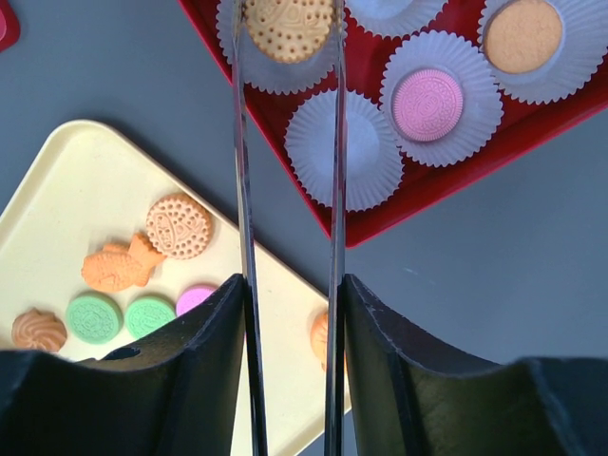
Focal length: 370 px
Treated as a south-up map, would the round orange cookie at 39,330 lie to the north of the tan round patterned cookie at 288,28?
yes
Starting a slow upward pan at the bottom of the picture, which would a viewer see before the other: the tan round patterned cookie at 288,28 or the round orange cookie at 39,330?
the round orange cookie
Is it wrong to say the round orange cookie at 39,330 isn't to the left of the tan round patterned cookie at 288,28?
yes
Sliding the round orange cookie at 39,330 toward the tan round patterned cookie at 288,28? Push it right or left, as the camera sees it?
right
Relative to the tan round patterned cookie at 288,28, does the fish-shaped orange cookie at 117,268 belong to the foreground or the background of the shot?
the background
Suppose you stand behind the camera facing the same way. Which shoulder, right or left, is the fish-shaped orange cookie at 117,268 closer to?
left
